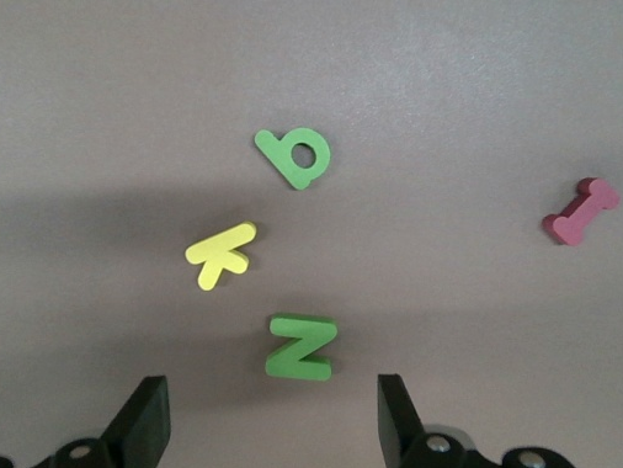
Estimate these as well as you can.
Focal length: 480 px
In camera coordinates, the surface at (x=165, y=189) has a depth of 8.5 in.
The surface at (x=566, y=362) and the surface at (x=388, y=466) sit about 5.8 in from each other.
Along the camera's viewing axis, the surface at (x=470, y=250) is 8.9 in out.
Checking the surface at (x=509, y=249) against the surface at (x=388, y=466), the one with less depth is the surface at (x=388, y=466).
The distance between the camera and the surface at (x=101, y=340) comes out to 9.0 in.
